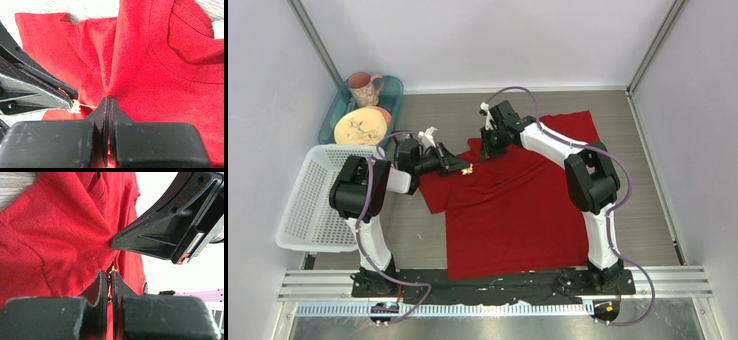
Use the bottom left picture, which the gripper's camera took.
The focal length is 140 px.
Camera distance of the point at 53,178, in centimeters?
It's roughly 13.5 centimeters from the lens.
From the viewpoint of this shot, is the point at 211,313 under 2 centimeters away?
no
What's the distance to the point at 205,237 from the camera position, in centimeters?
I'd say 14.8 centimeters.
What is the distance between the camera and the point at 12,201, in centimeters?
The camera is 11.7 centimeters from the point at 12,201.
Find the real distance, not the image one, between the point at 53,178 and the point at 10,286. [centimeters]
Looks like 10.9 centimeters.
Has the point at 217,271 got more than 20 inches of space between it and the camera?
yes
